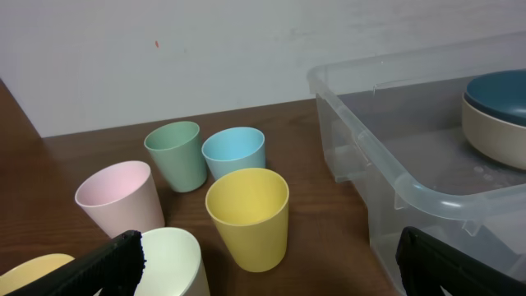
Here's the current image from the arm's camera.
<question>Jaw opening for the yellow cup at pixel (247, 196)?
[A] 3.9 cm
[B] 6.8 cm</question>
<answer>B</answer>
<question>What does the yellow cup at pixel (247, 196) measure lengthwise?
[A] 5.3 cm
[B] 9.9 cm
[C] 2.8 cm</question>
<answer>B</answer>
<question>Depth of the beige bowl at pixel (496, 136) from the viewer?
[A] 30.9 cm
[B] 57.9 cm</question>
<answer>A</answer>
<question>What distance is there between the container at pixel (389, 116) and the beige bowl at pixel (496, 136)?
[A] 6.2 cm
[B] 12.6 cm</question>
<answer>B</answer>
